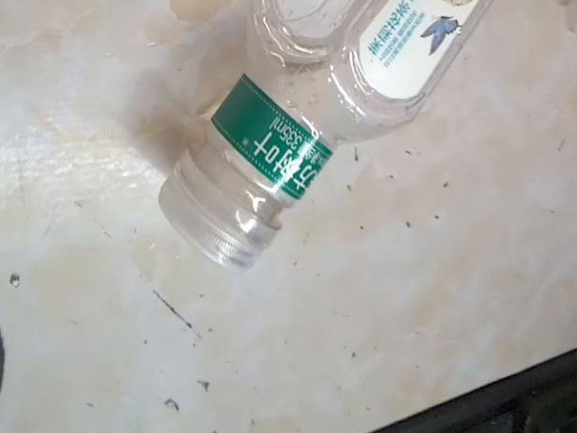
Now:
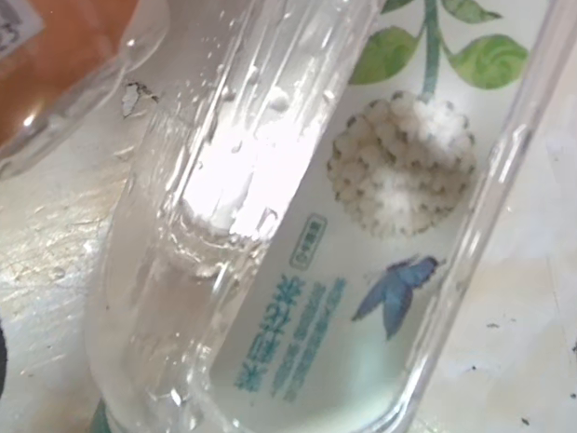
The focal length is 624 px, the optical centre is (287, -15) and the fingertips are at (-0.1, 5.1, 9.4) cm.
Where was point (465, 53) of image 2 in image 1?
out of view
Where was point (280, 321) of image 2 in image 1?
[394, 23]
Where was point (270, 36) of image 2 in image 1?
out of view
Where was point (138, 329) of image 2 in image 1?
out of view
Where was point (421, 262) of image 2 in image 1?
[452, 21]
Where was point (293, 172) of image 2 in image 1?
out of view
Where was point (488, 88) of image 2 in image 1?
out of view
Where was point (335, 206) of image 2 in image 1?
out of view
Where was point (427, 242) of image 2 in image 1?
[458, 12]
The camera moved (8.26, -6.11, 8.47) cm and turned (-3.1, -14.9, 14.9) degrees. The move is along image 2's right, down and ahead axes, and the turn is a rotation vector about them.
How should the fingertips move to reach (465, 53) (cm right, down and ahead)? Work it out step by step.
Match in image 1: out of view, so can't triangulate
Depth by eye ≈ 9.5 cm
Right of the camera = (x - centre x) * depth / focal length = (465 - 287) * 9.5 / 624 = 2.7 cm
Down from the camera = (y - centre y) * depth / focal length = (53 - (-15)) * 9.5 / 624 = 1.0 cm
From the fingertips = (right, down, depth) - fingertips = (2.7, 1.0, 9.5) - (-0.1, 5.1, 9.4) = (2.8, -4.1, 0.1) cm
If I closed now, would that point be between the fingertips? no
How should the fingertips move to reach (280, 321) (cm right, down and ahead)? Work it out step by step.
Match in image 1: (394, 23)
Lens distortion: small
Without the rotation = (394, 23) rotated by (3.1, 14.9, -14.9) degrees = (573, -62)
Parallax in y = -62 - 321 = -383 px
Pixels from centre = -62 - (-15) = -47 px
Depth = (focal length * move down - pixels from centre * move ahead) / parallax = (624 * (-6.11) - (-47) * 8.47) / (-383) = (-3812.64 - (-398.09)) / (-383) = -3414.55 / (-383) = 8.9 cm
Right of the camera ≈ -0.1 cm
Down from the camera ≈ 4.5 cm
From the fingertips = (right, down, depth) - fingertips = (-0.1, 4.5, 8.9) - (-0.1, 5.1, 9.4) = (0.0, -0.6, -0.5) cm
If I closed now, would that point be between the fingertips? yes
